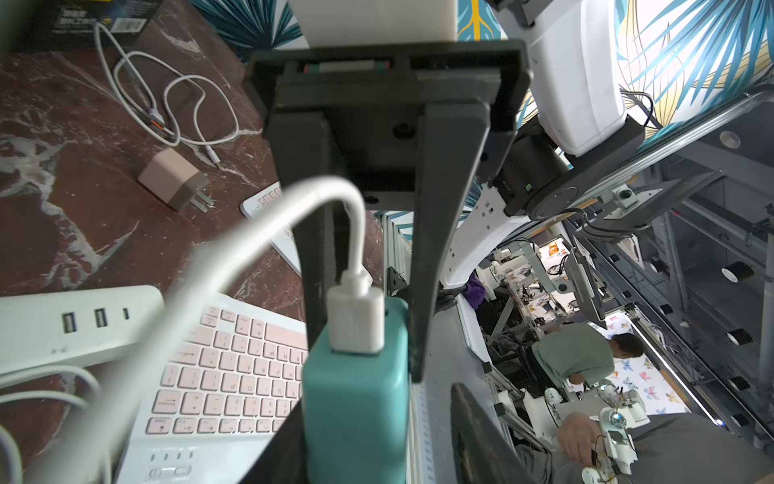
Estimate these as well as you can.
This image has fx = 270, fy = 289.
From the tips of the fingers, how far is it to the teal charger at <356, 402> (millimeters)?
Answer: 37
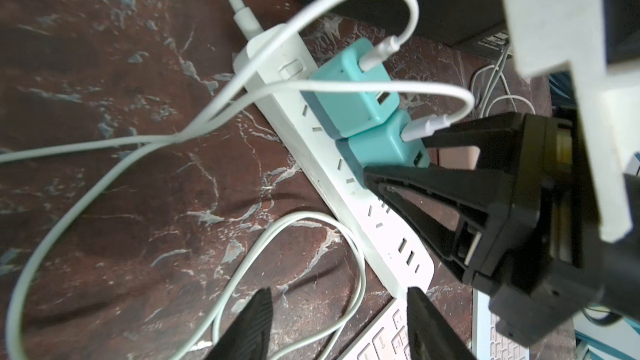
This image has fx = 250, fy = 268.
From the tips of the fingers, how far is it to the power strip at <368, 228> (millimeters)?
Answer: 95
